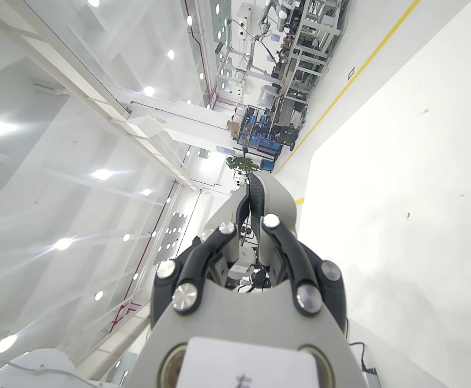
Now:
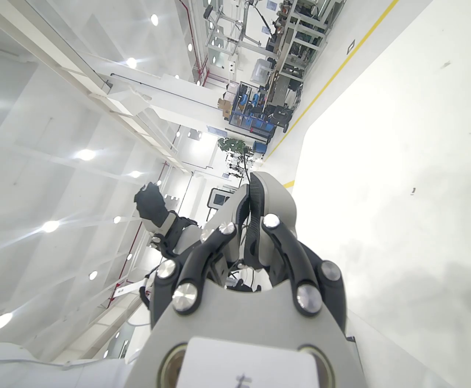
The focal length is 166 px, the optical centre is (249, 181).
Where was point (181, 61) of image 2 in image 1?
[193, 88]
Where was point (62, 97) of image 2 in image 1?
[86, 123]
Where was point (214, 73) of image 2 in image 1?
[223, 97]
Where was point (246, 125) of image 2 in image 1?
[253, 144]
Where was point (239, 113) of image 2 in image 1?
[247, 133]
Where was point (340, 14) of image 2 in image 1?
[339, 44]
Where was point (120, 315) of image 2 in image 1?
[122, 340]
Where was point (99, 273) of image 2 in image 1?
[104, 293]
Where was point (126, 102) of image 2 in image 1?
[143, 126]
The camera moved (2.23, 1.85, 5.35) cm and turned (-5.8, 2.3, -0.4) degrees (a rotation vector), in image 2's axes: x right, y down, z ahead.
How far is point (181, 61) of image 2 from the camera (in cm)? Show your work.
Same point in image 1: (193, 88)
Lens distortion: small
Corrected for the turn = (193, 88) rotated by (5.8, -2.3, 0.4) degrees = (182, 62)
Parallax in x = 182 - 181 = 1 px, too small to triangulate
Estimated depth: about 618.3 cm
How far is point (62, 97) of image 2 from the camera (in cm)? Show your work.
Same point in image 1: (86, 123)
Lens distortion: small
Corrected for the turn = (86, 123) rotated by (5.8, -2.3, 0.4) degrees = (65, 99)
Parallax in x = 65 - 62 = 3 px, too small to triangulate
Estimated depth: about 369.7 cm
